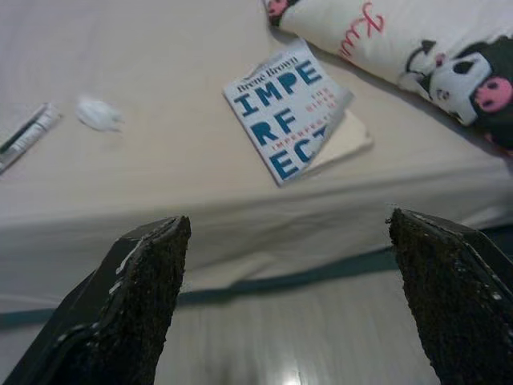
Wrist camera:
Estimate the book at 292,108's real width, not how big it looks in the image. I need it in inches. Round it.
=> I'd put it at 6 inches.
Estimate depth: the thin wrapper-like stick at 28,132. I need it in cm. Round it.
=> Depth: 53 centimeters.
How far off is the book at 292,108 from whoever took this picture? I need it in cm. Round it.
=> Somewhere near 50 centimeters.
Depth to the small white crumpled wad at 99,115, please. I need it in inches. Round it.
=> 21 inches, roughly.
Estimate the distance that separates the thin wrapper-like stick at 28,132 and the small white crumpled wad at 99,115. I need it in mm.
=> Around 114 millimeters.
